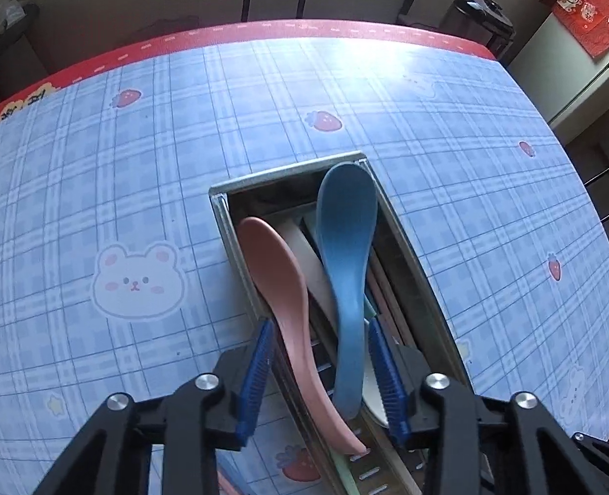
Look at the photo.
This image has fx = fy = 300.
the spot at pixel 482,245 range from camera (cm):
22.5
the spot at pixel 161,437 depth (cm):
6.4
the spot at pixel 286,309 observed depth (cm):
15.4
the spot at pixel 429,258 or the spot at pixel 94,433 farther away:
spot at pixel 429,258
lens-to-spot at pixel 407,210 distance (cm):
22.3
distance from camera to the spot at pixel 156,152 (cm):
20.3
